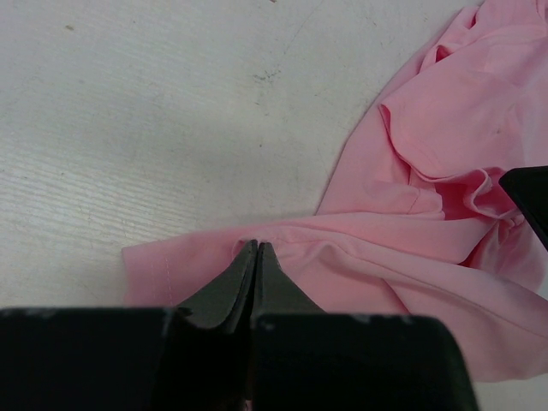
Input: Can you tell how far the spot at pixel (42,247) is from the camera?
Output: 14.8 centimeters
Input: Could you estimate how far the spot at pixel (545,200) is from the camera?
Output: 18.4 centimeters
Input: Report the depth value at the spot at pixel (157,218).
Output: 17.1 centimeters
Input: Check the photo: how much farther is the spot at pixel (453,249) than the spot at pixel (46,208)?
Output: 6.0 centimeters
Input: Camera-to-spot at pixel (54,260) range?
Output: 14.9 centimeters
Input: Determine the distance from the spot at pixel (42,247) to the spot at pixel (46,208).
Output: 1.8 centimeters
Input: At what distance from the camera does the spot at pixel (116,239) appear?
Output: 16.1 centimeters
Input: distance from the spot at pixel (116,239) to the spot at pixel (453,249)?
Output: 19.6 centimeters
